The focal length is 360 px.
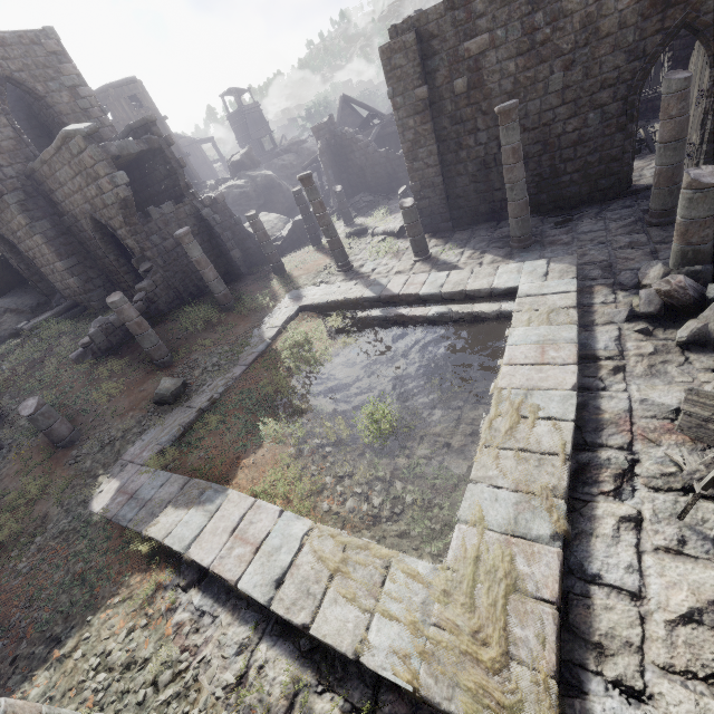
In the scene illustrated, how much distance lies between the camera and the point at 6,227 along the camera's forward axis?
16156 millimetres

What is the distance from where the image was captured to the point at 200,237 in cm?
1614

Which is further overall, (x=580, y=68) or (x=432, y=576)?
(x=580, y=68)

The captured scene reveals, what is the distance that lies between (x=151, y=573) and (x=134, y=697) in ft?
5.83

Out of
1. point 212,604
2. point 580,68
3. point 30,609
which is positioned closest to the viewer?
point 212,604

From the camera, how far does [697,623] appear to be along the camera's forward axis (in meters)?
3.55

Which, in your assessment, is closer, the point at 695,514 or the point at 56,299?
the point at 695,514

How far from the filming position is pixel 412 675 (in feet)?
12.1

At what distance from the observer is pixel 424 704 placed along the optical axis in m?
3.75

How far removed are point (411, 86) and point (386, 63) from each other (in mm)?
1084

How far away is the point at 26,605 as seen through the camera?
20.8 ft

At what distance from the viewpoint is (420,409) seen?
24.7ft

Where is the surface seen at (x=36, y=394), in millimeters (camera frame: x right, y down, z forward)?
(-10241, 1193, 11398)

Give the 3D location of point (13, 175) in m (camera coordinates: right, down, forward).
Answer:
(-13.91, -7.35, 14.48)

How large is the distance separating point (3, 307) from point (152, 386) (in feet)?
47.1

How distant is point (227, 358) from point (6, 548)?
21.6 ft

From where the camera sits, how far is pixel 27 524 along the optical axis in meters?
8.03

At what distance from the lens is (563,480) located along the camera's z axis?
4793 millimetres

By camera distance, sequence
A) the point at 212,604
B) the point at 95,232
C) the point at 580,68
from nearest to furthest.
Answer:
the point at 212,604 < the point at 580,68 < the point at 95,232

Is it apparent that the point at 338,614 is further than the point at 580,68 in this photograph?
No

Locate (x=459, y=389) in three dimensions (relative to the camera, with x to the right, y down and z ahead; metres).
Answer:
(2.18, 0.70, 7.62)

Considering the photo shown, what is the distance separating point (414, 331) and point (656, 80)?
22.4m

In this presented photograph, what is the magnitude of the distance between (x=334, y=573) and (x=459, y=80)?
1424 cm
